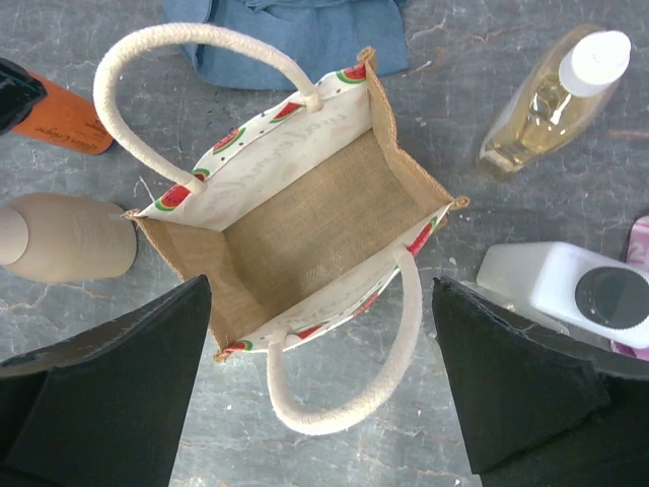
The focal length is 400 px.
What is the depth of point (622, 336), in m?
0.23
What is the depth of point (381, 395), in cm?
17.2
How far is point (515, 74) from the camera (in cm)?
39.9
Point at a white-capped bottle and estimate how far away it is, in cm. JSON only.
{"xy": [571, 85], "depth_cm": 23.6}
